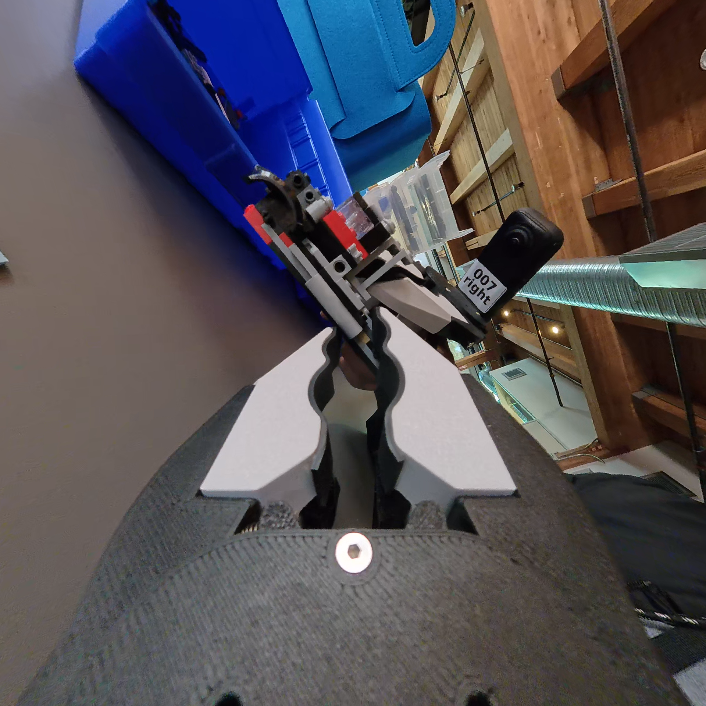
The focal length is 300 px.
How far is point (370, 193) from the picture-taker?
163.4cm

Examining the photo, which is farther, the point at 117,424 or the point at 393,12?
the point at 393,12

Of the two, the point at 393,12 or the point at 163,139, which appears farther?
the point at 393,12

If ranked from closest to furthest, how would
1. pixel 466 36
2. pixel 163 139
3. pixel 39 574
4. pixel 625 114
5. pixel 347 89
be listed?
1. pixel 39 574
2. pixel 163 139
3. pixel 347 89
4. pixel 625 114
5. pixel 466 36

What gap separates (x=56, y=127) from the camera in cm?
12.4

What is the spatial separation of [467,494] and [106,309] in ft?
0.456

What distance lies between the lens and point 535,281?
11.457ft

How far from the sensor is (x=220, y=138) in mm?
172

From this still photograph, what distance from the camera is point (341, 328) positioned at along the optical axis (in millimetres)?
137

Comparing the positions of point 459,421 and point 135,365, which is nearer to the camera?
point 459,421

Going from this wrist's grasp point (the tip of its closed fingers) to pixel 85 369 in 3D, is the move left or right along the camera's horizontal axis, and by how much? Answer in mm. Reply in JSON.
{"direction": "left", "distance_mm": 90}

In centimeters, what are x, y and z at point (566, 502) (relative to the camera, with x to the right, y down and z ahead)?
(4.4, 3.1, 6.2)

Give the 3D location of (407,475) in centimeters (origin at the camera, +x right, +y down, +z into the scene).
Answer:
(1.3, 2.9, 6.9)

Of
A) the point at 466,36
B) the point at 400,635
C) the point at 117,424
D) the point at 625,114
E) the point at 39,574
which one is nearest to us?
the point at 400,635

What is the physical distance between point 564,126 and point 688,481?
3.985 meters

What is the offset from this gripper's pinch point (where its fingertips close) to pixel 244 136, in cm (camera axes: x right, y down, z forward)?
(-14.6, -27.5, 24.6)

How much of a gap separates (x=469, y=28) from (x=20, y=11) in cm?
613.3

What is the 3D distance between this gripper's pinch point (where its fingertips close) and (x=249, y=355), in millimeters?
88

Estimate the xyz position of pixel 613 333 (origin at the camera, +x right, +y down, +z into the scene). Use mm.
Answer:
(3128, -237, 3561)

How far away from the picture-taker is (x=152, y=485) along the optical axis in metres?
0.065

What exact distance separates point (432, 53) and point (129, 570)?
0.617 meters

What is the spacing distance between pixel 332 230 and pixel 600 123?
4486mm

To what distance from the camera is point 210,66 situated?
1.128 feet

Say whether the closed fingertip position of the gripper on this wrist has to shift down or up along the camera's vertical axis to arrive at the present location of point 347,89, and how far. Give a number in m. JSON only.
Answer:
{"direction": "up", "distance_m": 0.386}

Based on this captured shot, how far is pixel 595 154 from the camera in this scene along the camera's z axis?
10.262 ft

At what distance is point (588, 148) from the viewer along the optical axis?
3.121 metres
